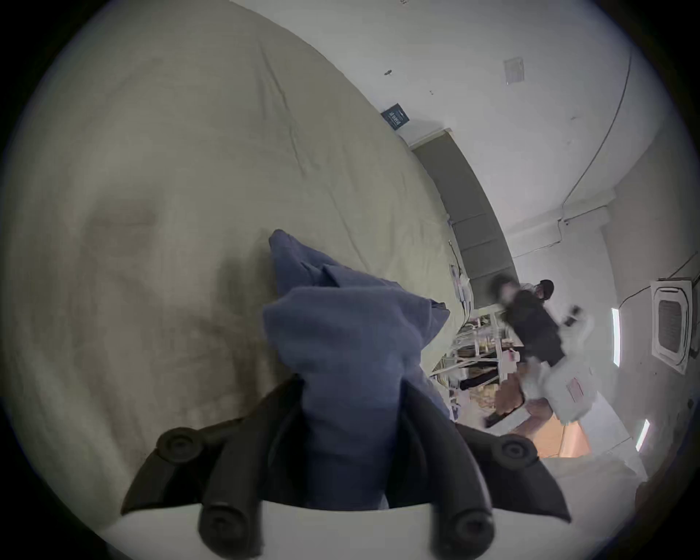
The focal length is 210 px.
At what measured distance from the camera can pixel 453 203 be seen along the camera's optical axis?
1.04 metres

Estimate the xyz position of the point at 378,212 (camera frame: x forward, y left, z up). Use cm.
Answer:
(28.7, -4.1, 10.0)

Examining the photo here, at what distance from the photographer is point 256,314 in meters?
0.10

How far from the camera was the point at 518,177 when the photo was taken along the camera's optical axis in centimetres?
167.8

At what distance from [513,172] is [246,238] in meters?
2.63

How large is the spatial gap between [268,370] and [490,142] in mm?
2025

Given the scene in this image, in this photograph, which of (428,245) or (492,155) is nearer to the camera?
(428,245)

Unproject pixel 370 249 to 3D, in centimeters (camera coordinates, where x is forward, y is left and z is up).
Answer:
(23.1, -2.2, 3.6)

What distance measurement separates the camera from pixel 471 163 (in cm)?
147.8

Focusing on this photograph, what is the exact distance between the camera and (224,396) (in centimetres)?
7.4

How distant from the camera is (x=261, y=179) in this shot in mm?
126

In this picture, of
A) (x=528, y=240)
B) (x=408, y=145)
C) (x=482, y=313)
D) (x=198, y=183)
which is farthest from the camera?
(x=528, y=240)

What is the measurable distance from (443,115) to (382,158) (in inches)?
43.68

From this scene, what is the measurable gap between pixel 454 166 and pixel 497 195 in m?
1.65

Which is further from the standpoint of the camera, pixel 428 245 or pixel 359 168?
pixel 428 245

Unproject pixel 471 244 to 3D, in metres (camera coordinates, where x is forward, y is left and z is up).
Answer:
(0.985, -0.656, 0.197)

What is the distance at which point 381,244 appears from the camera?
26.1 centimetres

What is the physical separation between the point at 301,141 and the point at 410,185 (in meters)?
0.49

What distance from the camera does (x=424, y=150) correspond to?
45.03 inches

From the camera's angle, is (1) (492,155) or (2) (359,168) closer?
(2) (359,168)

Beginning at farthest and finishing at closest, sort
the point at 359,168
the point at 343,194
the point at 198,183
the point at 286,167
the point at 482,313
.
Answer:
the point at 482,313 > the point at 359,168 > the point at 343,194 > the point at 286,167 > the point at 198,183

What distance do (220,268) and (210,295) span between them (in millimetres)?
15

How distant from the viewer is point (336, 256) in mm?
176
